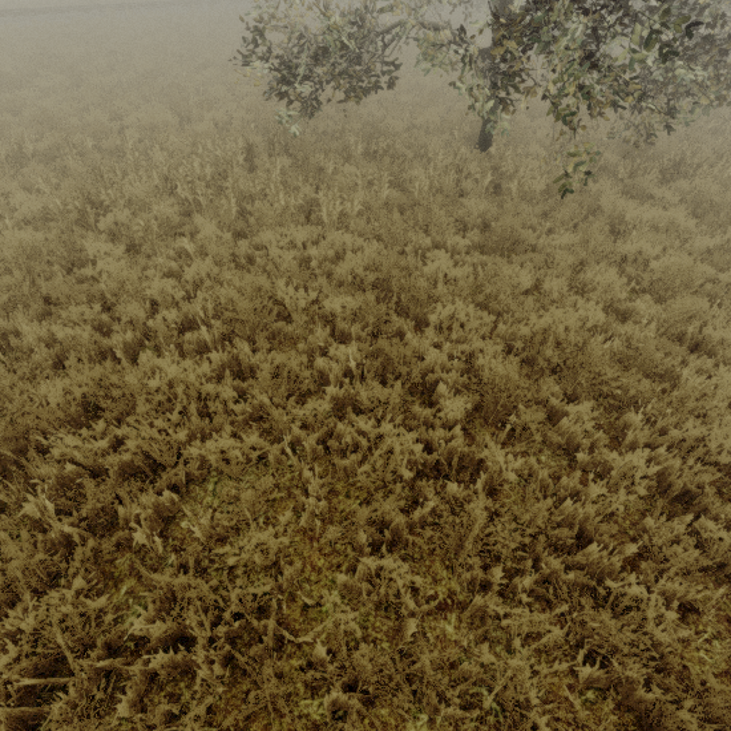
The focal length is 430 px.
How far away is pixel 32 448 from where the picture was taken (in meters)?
3.83

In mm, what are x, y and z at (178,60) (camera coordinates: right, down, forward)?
(-7813, -12725, 18285)

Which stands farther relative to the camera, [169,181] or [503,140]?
[503,140]

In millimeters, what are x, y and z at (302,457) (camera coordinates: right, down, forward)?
(-638, 941, 4269)

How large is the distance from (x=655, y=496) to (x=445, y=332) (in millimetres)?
2804

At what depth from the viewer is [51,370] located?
194 inches

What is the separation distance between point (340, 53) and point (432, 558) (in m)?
9.64

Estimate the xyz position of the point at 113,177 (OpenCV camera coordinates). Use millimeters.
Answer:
(-4681, -3481, 8035)

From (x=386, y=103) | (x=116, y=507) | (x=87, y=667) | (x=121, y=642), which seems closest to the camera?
(x=87, y=667)

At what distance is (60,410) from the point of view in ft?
12.9

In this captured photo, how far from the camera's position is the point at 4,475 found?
158 inches

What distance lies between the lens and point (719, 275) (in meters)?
6.19

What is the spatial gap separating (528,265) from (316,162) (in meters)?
5.75

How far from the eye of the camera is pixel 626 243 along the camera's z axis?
6.77 m

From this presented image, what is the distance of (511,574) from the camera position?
347 centimetres

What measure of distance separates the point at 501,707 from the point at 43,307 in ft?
22.1

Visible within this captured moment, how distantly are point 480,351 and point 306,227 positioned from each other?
383cm

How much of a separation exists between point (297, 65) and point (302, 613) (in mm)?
9856

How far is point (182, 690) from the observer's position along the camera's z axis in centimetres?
283

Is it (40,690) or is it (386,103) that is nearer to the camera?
(40,690)

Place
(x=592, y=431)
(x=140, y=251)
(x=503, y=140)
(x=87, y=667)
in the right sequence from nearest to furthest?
(x=87, y=667)
(x=592, y=431)
(x=140, y=251)
(x=503, y=140)

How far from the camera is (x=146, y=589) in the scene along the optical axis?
3.31 metres

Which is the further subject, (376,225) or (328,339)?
(376,225)
